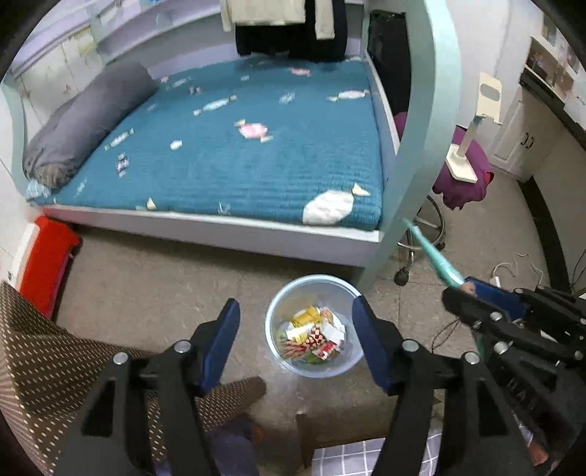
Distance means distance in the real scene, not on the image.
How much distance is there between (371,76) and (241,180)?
2.106 feet

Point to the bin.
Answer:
(314, 368)

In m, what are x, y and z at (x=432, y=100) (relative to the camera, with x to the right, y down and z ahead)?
(0.145, -0.153, 0.170)

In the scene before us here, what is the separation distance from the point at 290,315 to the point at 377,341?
2.013 feet

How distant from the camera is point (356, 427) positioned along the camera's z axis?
1.792ft

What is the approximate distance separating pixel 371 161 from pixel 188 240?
51.6 centimetres

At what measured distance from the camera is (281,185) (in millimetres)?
447

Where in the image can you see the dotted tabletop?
[44, 352]

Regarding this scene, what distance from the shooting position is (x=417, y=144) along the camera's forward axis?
230 millimetres

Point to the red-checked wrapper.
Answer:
[316, 335]

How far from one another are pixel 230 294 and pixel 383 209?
0.614 m

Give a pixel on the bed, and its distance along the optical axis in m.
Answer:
[234,147], 0.535 m

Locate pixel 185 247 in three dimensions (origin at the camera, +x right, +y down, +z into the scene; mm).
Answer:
(-472, 12, 894)

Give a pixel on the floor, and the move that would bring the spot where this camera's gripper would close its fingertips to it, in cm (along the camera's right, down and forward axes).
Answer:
[154,286], offset (-60.4, 14.2, 68.9)

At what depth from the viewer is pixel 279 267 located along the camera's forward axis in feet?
2.736

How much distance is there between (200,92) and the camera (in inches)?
31.23

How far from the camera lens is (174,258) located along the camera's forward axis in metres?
0.874

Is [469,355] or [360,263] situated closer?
[469,355]

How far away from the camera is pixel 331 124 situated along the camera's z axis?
0.548m

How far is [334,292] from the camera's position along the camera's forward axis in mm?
572

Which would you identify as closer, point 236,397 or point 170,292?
point 236,397

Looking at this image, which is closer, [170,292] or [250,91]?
[250,91]
